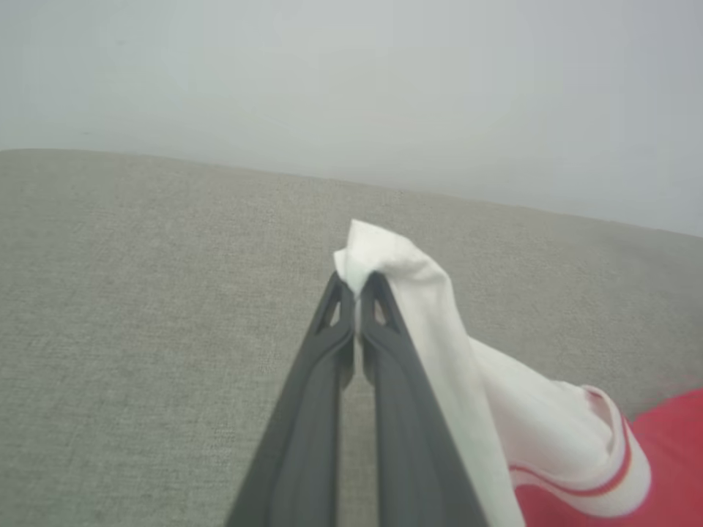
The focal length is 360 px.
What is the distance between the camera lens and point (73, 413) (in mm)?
180

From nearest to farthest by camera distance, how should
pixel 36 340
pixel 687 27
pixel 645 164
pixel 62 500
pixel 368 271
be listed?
pixel 368 271, pixel 62 500, pixel 36 340, pixel 687 27, pixel 645 164

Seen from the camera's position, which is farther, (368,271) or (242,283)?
(242,283)

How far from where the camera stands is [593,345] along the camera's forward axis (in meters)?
0.265

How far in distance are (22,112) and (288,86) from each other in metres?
0.389

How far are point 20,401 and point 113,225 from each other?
14.8cm

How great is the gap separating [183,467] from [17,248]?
0.206 m

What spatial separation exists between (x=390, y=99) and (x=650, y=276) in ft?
1.314

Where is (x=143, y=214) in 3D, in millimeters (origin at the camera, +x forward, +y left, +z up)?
(305, 172, 41)

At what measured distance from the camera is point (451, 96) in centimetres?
51.9

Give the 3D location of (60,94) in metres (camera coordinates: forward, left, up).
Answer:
(0.502, 0.408, 0.237)

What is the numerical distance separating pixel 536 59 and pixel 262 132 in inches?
16.44

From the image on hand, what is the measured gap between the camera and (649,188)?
0.635 meters

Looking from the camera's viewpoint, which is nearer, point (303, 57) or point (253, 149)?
point (303, 57)

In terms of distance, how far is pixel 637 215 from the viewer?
2.214ft

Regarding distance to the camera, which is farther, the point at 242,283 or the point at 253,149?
the point at 253,149

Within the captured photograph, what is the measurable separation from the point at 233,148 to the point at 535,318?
1.593 feet

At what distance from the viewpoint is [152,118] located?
527 mm

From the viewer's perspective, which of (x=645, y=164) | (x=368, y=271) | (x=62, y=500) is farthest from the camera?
(x=645, y=164)

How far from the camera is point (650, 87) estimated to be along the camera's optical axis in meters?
0.518

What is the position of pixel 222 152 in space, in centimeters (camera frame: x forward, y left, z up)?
(56.3, 20.0, 17.2)

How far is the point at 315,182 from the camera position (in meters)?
0.400

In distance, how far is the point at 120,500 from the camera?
15.9 centimetres
